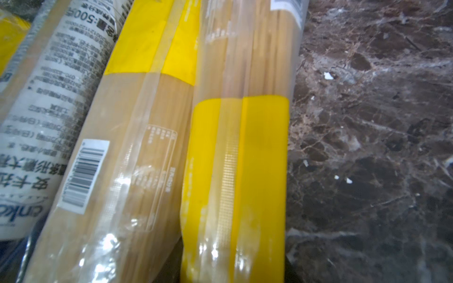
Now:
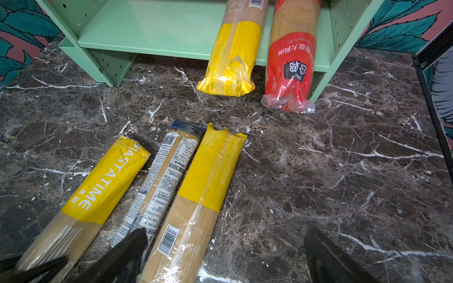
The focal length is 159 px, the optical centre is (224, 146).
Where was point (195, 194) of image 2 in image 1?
[142, 57]
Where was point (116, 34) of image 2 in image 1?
out of view
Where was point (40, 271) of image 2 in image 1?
out of view
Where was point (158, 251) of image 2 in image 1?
[60, 206]
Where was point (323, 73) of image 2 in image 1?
out of view
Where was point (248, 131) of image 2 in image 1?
out of view
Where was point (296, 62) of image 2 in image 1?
out of view
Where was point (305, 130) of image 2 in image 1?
out of view
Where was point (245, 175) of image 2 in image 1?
hidden
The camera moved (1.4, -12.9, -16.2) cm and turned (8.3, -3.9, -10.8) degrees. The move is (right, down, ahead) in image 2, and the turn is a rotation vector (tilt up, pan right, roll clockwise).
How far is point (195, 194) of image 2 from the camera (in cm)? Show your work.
Same point in image 1: (142, 57)
Lens distortion: small, but non-square pixels can throw off triangulation
Estimated depth ≈ 28.3 cm
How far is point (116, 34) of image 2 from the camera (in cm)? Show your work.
Same point in image 1: out of view, so can't triangulate
Estimated depth ≈ 32.1 cm
